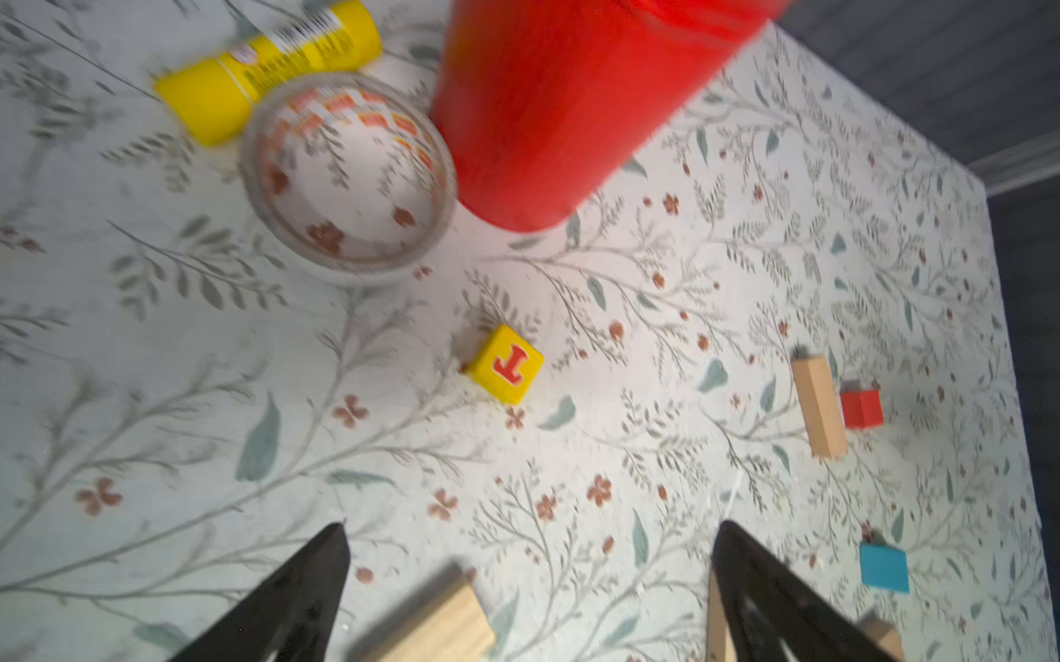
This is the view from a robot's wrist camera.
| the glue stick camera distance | 152 mm |
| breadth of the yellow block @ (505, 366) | 30 mm |
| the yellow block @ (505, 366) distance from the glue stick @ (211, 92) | 165 mm |
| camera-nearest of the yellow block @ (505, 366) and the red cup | the red cup |
